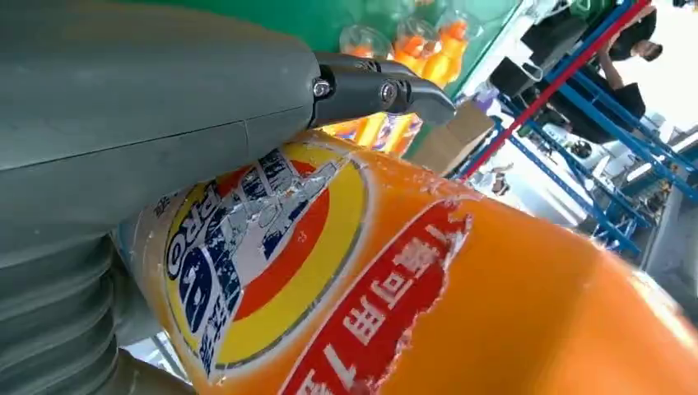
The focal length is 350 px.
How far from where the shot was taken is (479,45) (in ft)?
2.16

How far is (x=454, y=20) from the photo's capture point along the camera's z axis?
51.2 cm
